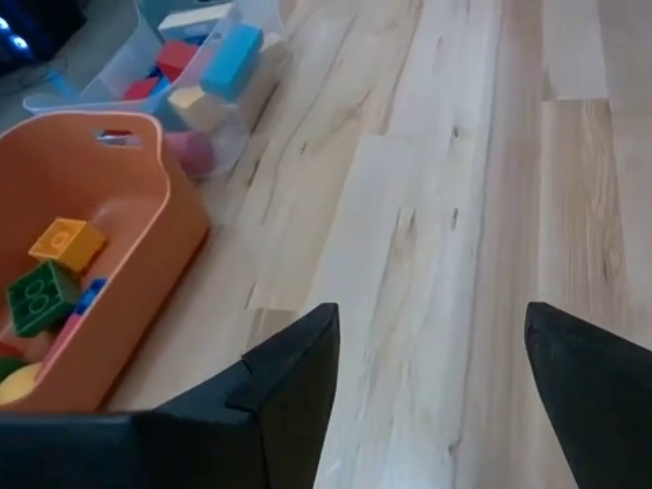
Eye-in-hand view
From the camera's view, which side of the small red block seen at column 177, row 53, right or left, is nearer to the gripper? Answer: right
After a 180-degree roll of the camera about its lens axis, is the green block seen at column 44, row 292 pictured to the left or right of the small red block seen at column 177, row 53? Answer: right
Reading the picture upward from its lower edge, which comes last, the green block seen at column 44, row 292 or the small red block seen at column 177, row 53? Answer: the small red block
